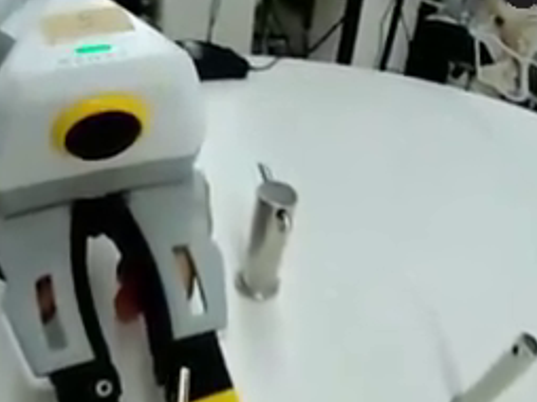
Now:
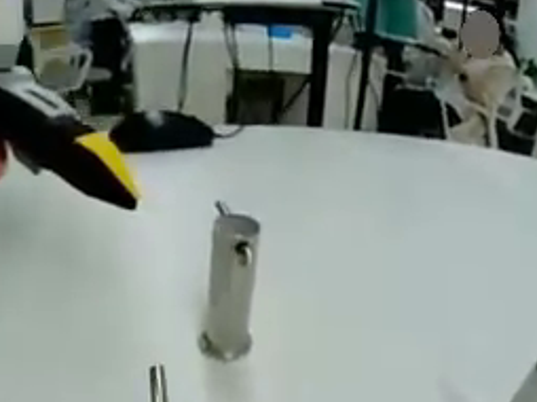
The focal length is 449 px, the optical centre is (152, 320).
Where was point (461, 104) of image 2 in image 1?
[495, 46]
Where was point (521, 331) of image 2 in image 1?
[515, 300]
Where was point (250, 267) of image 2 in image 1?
[286, 232]
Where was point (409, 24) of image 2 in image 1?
out of view
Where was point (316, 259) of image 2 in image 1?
[339, 208]
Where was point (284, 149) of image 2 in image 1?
[316, 88]
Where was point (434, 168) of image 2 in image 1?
[459, 121]
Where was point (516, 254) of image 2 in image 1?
[525, 224]
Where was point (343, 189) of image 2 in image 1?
[370, 136]
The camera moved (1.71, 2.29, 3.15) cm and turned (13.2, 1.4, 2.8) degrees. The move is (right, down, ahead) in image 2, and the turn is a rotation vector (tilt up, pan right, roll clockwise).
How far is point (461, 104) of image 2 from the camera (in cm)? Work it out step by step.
Same point in image 1: (495, 46)
Lens distortion: too large to triangulate
Estimated depth ≈ 159.8 cm
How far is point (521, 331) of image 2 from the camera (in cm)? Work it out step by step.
Same point in image 1: (515, 300)
Lens distortion: too large to triangulate
Estimated depth ≈ 21.1 cm
